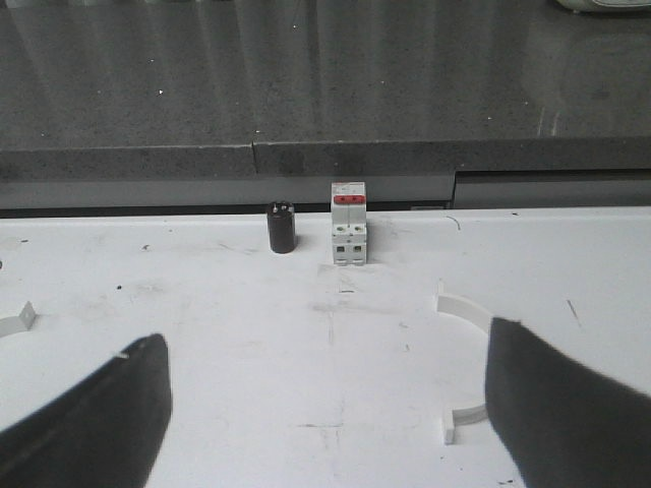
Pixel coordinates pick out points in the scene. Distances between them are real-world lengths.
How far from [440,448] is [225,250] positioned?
11.93 inches

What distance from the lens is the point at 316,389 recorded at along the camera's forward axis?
0.410m

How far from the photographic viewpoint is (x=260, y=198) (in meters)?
0.601

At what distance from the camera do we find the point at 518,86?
2.064ft

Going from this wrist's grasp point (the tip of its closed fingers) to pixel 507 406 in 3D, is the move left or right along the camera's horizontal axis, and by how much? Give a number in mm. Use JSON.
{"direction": "right", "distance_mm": 37}

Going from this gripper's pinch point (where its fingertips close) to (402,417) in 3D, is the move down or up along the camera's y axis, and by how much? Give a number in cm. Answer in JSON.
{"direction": "down", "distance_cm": 11.1}

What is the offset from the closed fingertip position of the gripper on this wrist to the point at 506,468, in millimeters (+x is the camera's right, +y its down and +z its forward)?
(126, 133, 238)

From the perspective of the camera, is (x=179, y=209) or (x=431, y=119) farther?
(x=179, y=209)

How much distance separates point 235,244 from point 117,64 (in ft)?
1.291

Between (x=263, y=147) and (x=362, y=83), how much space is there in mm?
194

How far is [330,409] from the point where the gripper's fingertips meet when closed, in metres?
0.300

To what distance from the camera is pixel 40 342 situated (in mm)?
462

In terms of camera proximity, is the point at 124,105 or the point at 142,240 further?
the point at 124,105

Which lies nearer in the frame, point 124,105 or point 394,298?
point 394,298

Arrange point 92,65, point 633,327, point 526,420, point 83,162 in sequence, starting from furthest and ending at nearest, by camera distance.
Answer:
point 92,65 → point 83,162 → point 633,327 → point 526,420

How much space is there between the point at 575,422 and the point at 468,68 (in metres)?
0.675

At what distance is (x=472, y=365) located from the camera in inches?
16.62

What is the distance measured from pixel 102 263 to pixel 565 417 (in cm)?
53.9

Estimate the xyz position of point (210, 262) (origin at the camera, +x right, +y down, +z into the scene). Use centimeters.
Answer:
(-12.1, 3.3, 53.9)

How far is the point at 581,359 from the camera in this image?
0.422m

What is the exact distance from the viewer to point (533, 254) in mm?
526

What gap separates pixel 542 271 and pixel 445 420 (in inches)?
8.44

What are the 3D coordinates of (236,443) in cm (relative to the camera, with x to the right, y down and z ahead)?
(-6.4, 15.8, 37.7)

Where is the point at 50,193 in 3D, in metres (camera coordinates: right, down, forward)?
(-0.325, -0.046, 0.603)

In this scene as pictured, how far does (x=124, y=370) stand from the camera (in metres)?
0.095

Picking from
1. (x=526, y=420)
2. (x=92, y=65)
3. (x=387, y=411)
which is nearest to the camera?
(x=526, y=420)

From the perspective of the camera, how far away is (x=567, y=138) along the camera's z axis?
52.1cm
